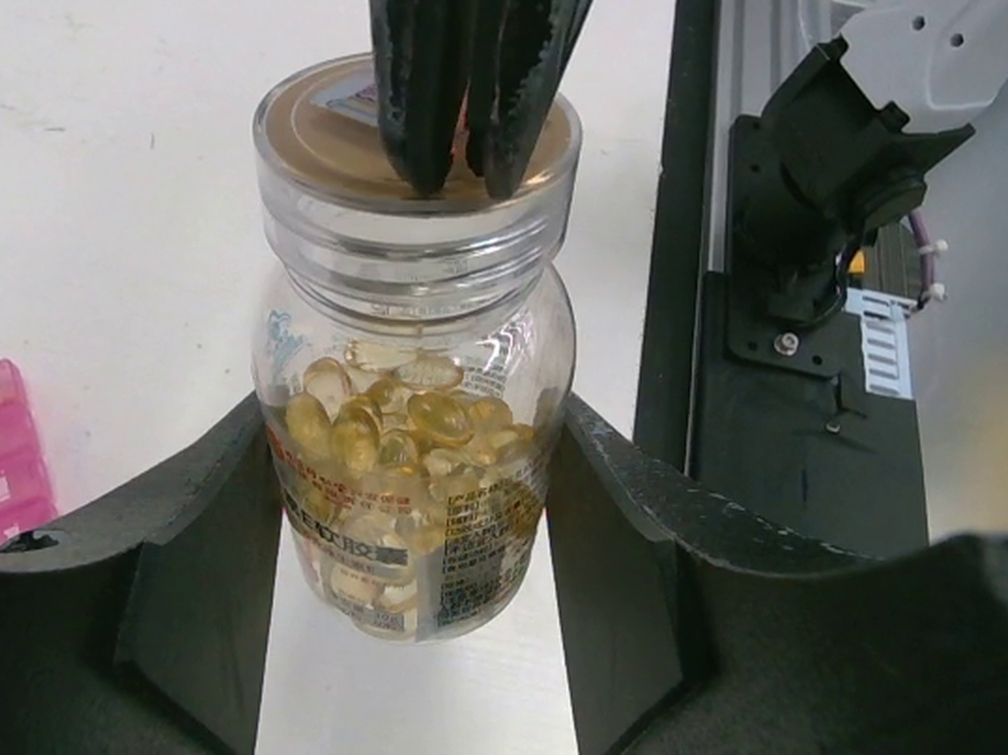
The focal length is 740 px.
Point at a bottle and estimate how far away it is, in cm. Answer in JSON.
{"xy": [416, 339], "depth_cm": 9.5}
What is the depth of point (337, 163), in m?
0.083
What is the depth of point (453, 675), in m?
0.360
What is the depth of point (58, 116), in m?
0.506
